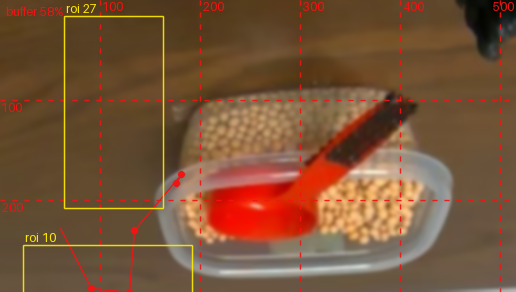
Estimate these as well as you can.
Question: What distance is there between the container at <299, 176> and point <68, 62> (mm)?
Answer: 144

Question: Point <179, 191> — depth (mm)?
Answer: 312

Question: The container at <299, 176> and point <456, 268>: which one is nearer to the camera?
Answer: container at <299, 176>

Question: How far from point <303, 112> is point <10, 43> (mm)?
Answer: 163

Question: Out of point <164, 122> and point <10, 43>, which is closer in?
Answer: point <10, 43>

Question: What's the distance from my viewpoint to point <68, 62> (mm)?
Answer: 329

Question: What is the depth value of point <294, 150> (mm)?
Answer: 304

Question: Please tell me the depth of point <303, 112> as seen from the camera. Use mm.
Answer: 336

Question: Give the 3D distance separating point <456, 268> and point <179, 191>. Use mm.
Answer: 344

